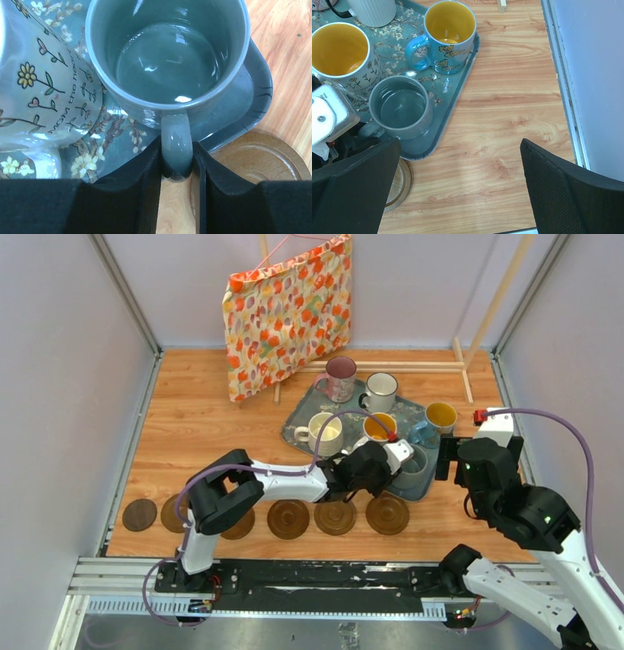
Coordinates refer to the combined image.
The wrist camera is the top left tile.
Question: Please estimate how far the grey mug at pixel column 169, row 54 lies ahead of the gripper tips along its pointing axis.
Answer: 2.9 inches.

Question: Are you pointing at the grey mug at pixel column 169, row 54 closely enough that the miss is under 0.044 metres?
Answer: Yes.

